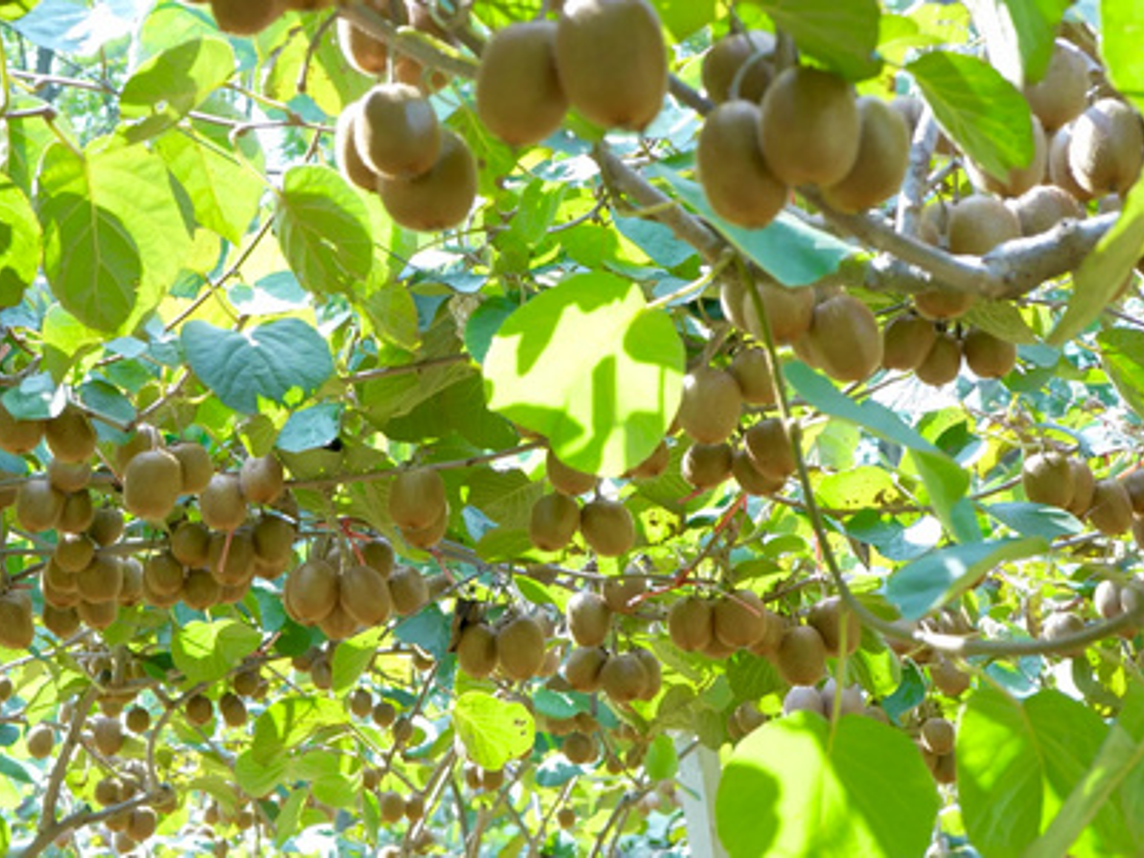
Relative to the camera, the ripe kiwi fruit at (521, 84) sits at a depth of 108.9 cm.
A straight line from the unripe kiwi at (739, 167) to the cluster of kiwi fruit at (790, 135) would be 3.4 cm long.
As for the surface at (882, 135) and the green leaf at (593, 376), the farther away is the green leaf at (593, 376).
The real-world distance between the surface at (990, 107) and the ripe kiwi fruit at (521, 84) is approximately 26.4 cm.
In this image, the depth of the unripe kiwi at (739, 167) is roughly 108.1 cm.
